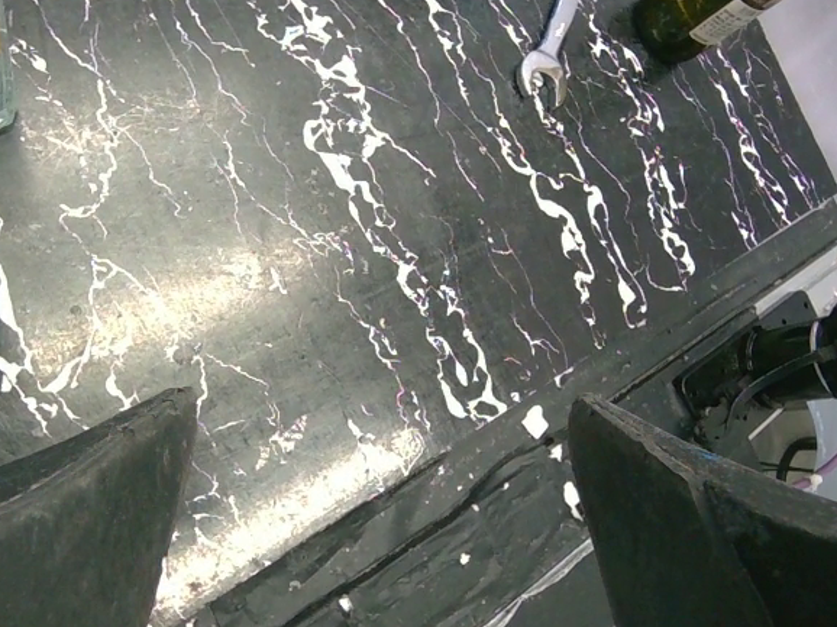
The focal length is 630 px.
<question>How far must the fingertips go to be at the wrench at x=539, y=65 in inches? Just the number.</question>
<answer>16</answer>
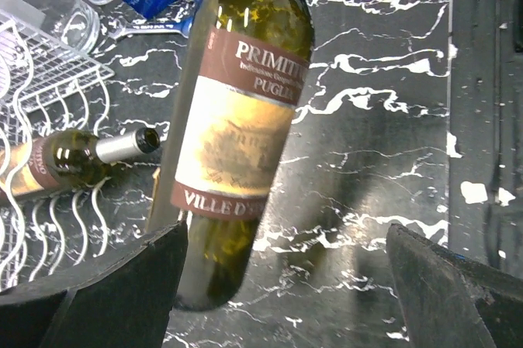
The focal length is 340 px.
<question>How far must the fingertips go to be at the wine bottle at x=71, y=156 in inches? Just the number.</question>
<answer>14</answer>
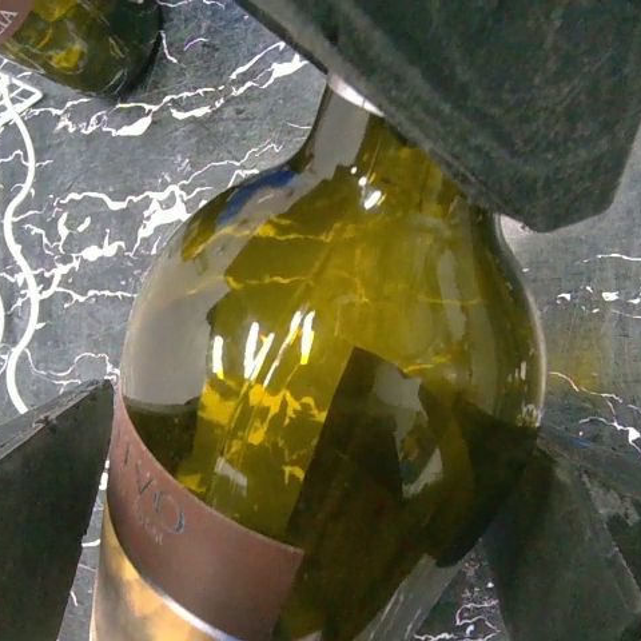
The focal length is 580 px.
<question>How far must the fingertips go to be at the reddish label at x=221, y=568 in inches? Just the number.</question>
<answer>3</answer>
